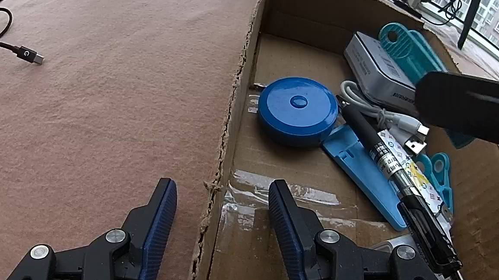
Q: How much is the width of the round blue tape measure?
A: 48 millimeters.
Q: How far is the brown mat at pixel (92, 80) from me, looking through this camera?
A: 175 millimeters.
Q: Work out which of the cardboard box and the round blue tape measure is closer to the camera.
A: The cardboard box.
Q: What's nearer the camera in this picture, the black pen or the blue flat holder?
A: The black pen.
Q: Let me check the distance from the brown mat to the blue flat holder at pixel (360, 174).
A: 188 millimeters.
